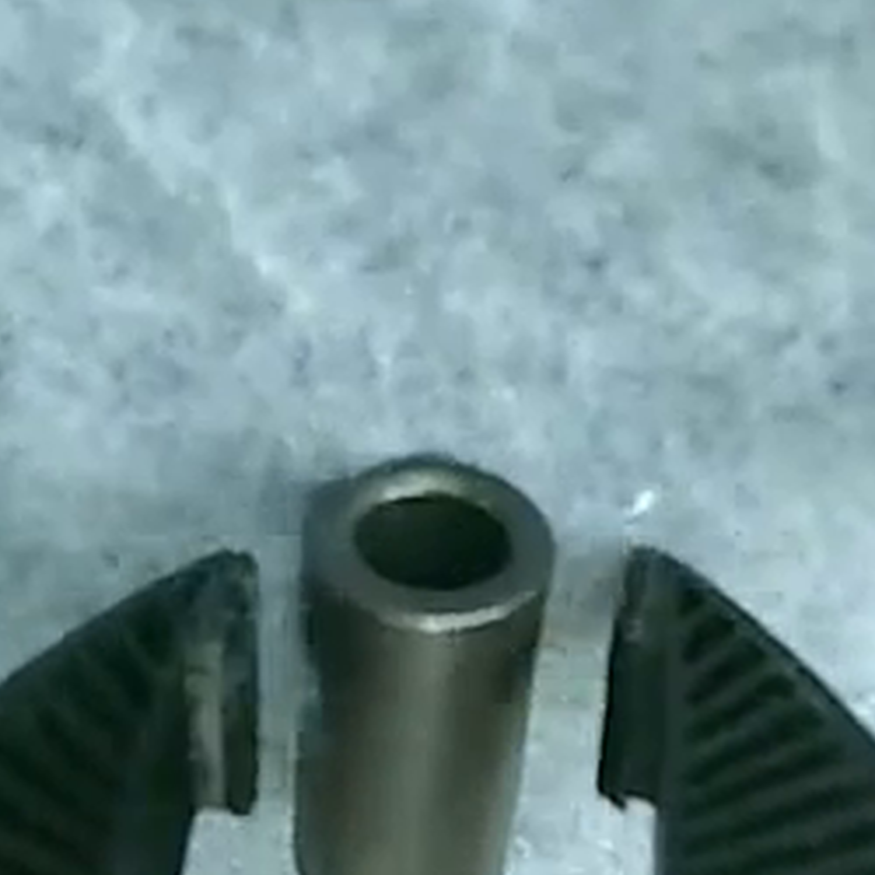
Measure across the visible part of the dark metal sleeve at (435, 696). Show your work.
Physical size ≈ 1.6 cm
Endpoints: (305, 691), (529, 701)
Size in the image = √((529 - 305)² + (701 - 691)²) = 224 px
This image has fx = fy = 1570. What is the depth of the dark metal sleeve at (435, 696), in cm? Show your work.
Depth = focal length × physical size / size in the image = 1570 × 1.6 / 224 = 11.2 cm
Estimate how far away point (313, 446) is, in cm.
11.7
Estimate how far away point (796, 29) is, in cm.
9.5
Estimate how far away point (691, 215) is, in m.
0.103
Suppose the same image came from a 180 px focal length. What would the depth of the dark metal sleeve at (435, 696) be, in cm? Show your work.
Depth = focal length × physical size / size in the image = 180 × 1.6 / 224 = 1.3 cm
